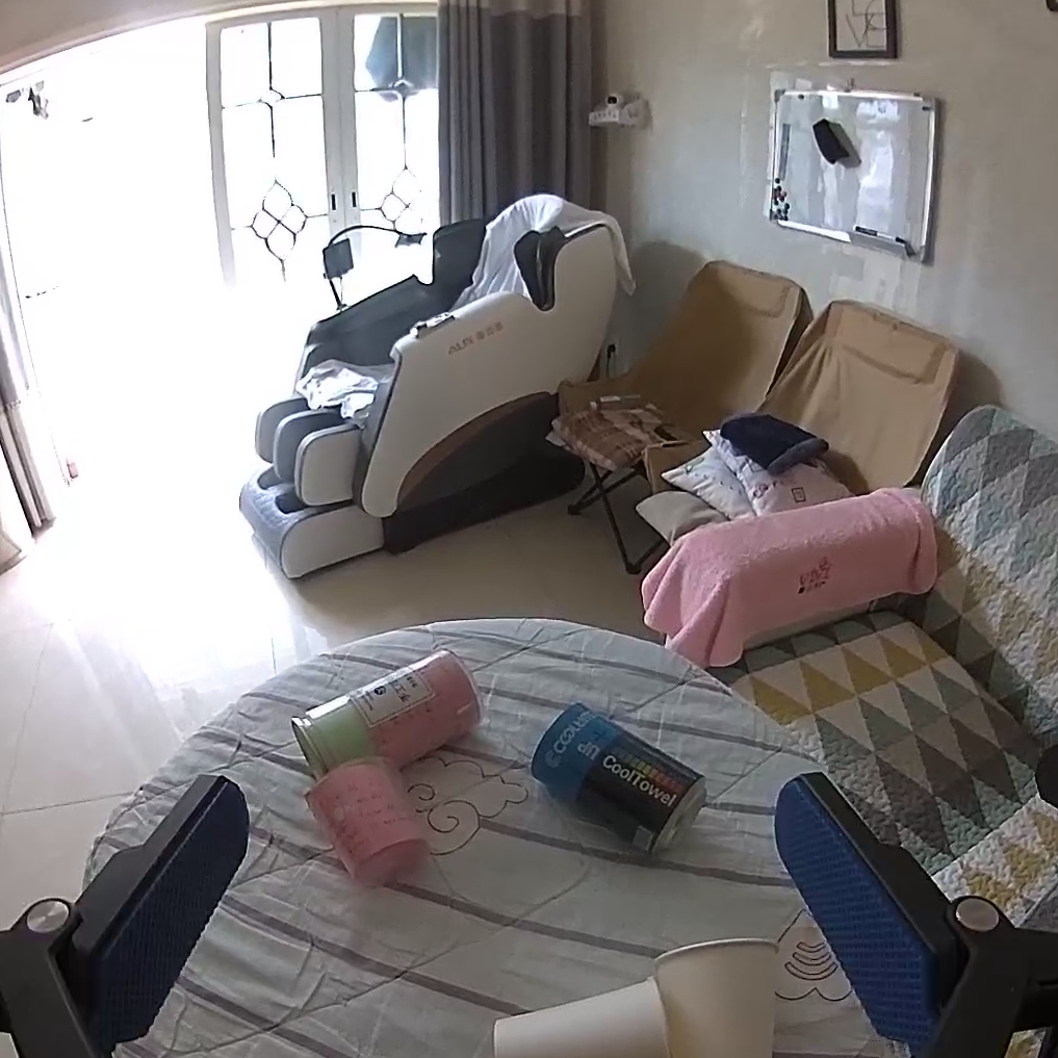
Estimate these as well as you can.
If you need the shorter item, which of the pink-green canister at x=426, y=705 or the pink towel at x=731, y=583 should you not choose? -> the pink towel
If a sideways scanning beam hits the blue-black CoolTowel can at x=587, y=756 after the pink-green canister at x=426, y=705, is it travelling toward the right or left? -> right
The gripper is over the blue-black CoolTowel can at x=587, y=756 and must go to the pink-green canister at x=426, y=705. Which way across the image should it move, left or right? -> left
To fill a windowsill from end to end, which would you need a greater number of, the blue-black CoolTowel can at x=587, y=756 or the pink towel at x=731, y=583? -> the blue-black CoolTowel can
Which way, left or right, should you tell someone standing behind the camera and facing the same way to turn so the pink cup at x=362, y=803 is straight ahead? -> left
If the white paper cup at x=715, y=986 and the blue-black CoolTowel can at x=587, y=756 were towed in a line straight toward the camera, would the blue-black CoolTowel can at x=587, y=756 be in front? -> no
